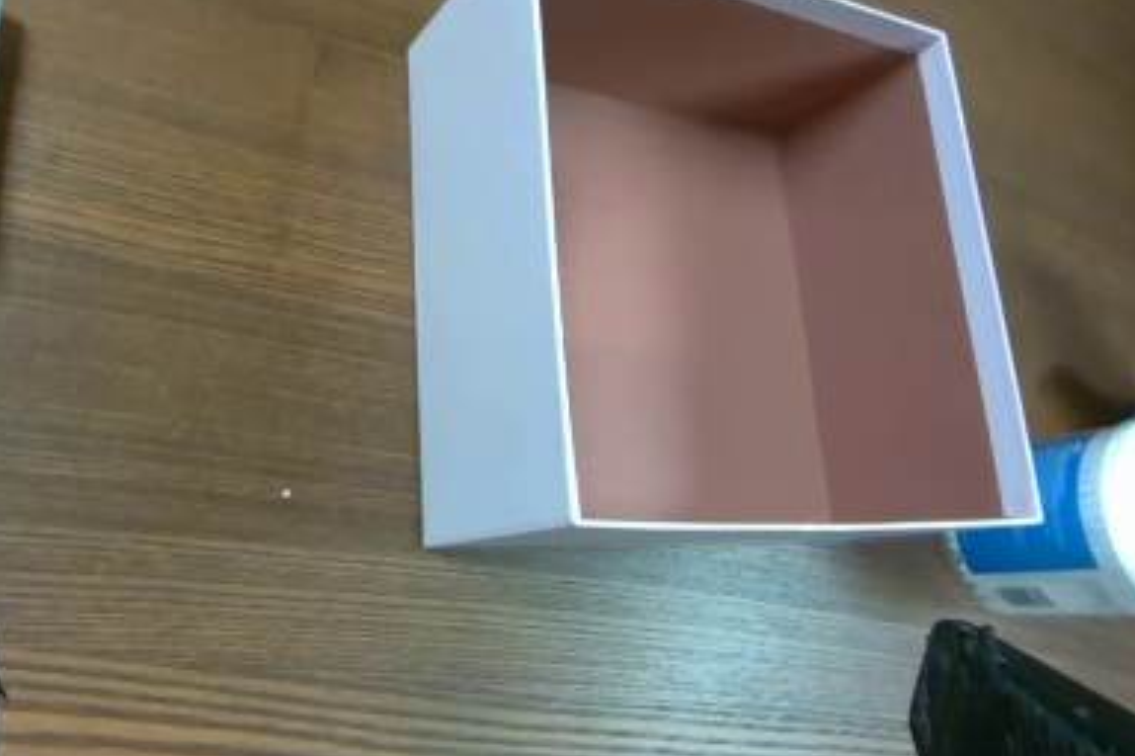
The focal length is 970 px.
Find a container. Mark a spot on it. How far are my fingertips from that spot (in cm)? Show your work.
Where the fingertips would meet: pixel (448, 668), depth: about 9.5 cm
Container: pixel (715, 369), depth: about 39.6 cm
Ahead = object depth - fingertip depth = 39.6 - 9.5 = 30.1 cm
Right of the fingertips: about 10.7 cm
Down from the fingertips: about -1.7 cm
Distance = sqrt(ahead^2 + right^2 + down^2) = sqrt(30.1^2 + 10.7^2 + (-1.7)^2) = 32.0 cm
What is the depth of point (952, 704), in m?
0.088
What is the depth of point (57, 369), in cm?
28.4
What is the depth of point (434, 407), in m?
0.321
